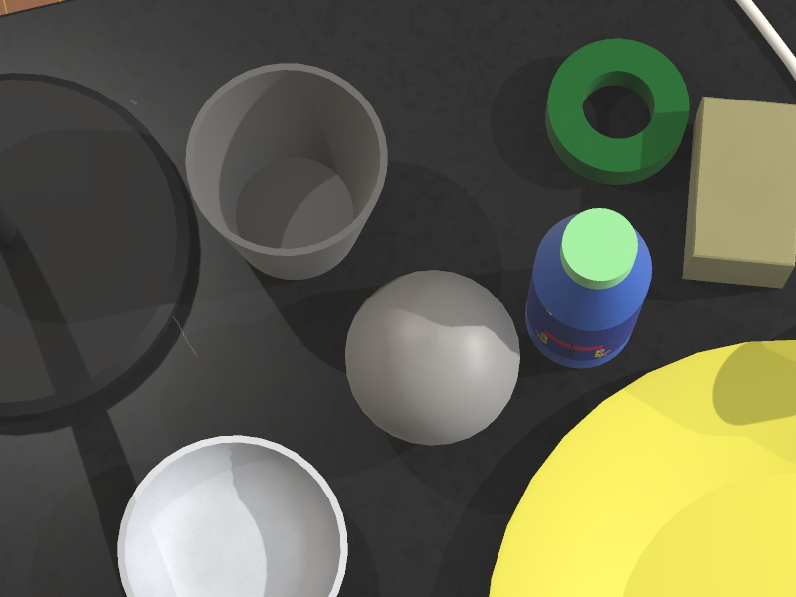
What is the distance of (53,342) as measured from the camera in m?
1.082

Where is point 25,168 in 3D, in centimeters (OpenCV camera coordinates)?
(-16.4, -5.7, 110.2)

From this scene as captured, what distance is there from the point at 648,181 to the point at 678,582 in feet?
0.594

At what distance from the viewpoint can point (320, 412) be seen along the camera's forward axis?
3.586 ft

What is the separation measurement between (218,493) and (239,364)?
0.059 meters

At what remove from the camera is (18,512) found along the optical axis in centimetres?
108.2

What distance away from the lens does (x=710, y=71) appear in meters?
1.133

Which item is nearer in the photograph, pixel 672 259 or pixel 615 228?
pixel 615 228

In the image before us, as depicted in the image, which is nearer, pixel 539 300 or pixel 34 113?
pixel 539 300

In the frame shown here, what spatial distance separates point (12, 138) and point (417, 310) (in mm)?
208

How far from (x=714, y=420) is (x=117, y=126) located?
0.959 feet

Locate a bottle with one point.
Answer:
[587,288]

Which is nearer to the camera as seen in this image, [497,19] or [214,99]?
[214,99]

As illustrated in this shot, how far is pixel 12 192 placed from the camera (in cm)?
110.0

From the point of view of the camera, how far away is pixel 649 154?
110.3 cm

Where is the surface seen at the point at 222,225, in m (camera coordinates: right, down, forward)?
(-0.072, -0.030, 1.026)

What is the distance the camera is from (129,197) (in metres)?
1.099

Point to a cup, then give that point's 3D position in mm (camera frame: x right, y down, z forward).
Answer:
(288, 166), at (-49, -59, 1117)

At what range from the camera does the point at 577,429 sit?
3.515 ft
